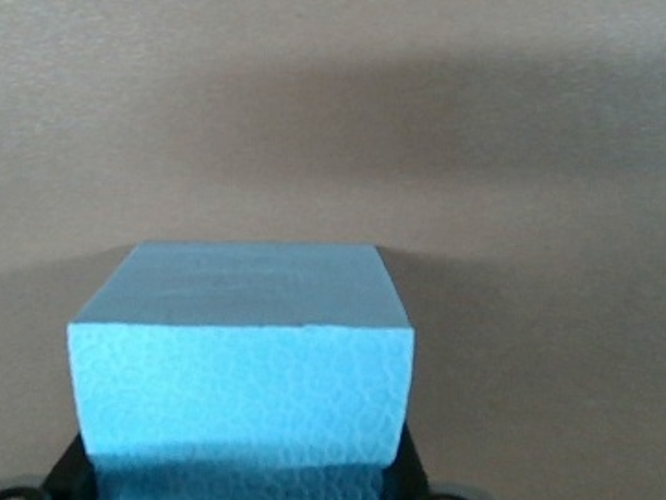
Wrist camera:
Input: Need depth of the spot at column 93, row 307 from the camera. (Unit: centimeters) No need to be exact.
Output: Around 13 centimeters.
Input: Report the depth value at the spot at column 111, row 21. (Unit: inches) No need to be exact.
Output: It's 6 inches away.
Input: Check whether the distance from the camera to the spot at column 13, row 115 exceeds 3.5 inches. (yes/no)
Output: yes
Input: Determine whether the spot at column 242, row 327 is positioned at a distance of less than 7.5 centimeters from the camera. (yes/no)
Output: no
